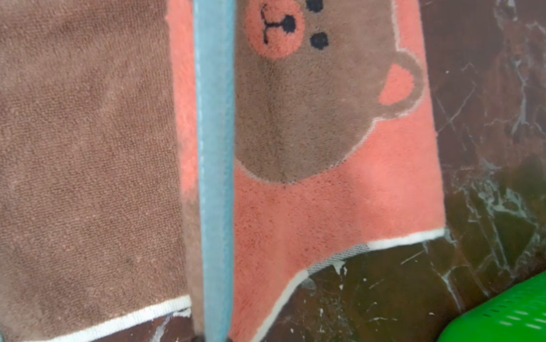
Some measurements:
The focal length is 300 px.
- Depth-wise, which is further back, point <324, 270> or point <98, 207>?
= point <324, 270>
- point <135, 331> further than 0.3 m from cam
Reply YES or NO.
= NO
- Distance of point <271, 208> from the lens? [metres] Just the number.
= 0.171
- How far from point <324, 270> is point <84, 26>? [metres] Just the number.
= 0.185
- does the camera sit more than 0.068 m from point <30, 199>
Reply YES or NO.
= YES
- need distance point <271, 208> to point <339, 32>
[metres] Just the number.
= 0.103
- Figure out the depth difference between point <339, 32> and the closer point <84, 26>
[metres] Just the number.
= 0.057
